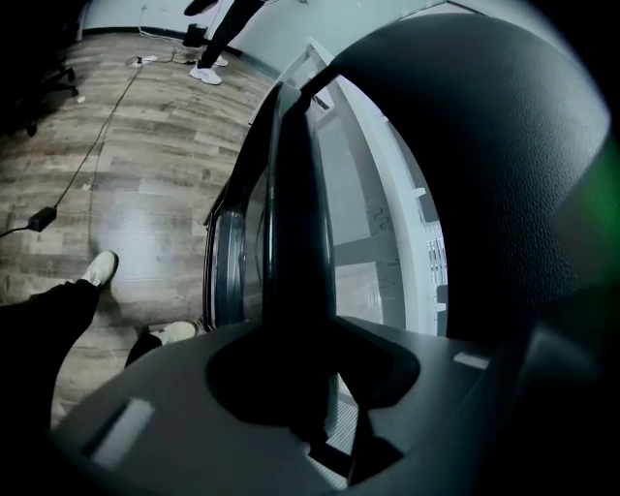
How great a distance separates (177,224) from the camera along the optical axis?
0.545 metres

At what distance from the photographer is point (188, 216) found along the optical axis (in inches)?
22.99

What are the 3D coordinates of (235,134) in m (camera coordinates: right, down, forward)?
(-0.502, -0.789, 0.812)

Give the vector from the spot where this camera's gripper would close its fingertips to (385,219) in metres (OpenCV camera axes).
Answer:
(0.125, -0.099, 0.119)

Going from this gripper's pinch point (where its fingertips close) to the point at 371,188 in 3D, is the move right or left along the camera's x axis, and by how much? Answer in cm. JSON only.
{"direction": "right", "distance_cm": 11.1}

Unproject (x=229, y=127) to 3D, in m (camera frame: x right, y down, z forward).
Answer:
(-0.551, -0.839, 0.781)

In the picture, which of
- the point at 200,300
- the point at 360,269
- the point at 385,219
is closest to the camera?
the point at 385,219

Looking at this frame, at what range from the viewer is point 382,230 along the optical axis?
23.6 cm

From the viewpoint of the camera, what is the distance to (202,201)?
63.9cm

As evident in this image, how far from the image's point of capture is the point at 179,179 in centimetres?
56.3

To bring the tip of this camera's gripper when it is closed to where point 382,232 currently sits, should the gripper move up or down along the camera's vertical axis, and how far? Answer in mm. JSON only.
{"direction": "up", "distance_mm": 78}

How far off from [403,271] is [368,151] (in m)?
0.230

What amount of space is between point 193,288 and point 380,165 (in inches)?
31.45

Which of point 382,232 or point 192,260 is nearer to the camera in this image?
point 382,232

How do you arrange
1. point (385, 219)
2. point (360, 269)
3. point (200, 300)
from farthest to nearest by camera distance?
point (200, 300) > point (360, 269) > point (385, 219)

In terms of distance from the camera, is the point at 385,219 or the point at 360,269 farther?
the point at 360,269

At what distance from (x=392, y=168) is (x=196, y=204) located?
81.7cm

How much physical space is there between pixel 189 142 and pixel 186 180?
27.0 centimetres

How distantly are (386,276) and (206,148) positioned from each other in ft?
3.502

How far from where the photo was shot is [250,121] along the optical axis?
0.887 metres

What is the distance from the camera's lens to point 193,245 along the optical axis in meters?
0.582

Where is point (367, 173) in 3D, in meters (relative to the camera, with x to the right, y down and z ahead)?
(0.116, -0.139, 0.251)

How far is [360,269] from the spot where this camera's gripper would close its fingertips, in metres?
0.201

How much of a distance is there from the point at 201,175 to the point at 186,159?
5.42 inches

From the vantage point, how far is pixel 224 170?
736 mm

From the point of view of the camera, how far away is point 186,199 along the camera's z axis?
583 mm
